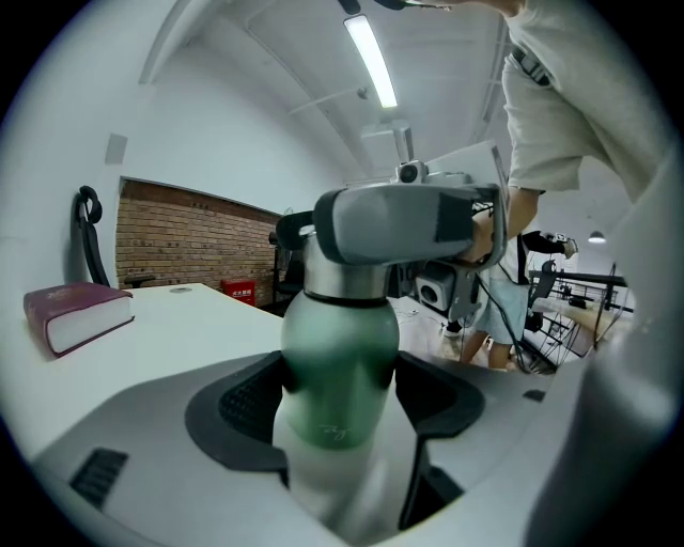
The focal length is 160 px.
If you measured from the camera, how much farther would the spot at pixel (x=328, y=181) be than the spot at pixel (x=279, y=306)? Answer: 0.84 m
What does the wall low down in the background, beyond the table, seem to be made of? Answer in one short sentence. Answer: It seems to be made of brown bricks.
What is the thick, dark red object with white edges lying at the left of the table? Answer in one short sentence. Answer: It is a thick hardcover book.
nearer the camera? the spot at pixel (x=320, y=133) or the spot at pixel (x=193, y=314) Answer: the spot at pixel (x=193, y=314)
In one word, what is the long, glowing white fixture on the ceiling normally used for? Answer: Lighting
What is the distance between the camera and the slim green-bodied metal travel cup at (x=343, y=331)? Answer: 0.07 m
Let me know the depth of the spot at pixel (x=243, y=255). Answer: 1.89 m
